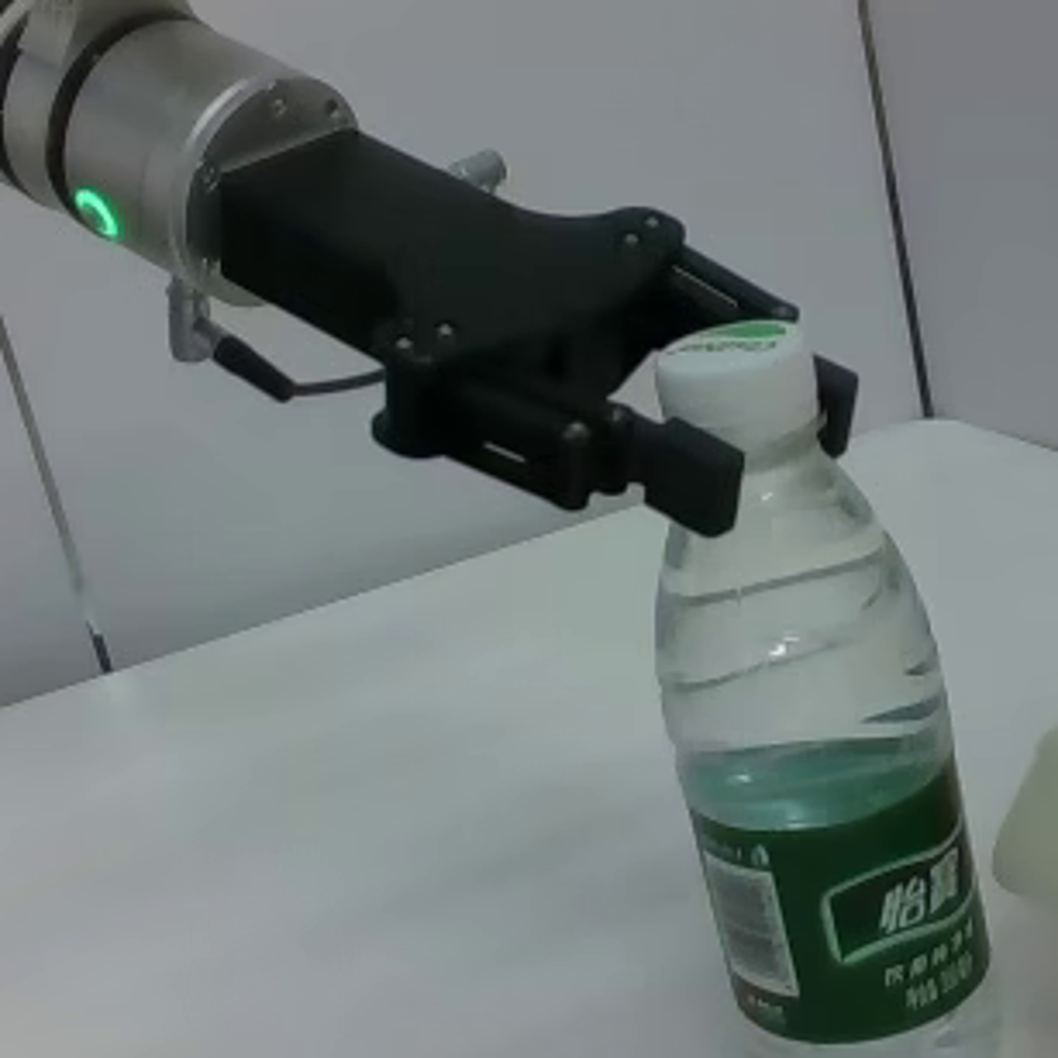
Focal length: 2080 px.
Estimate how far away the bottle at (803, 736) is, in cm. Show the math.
Actual span: about 6.1 cm
Endpoints: (681, 761), (945, 708)
Span in pixels = sqrt((945 - 681)^2 + (761 - 708)^2) = 269 px
Depth = focal length * actual span / span in pixels = 2080 * 6.1 / 269 = 47.2 cm
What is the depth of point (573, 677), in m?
0.795
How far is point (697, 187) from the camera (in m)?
0.958
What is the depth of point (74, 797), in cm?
77.9
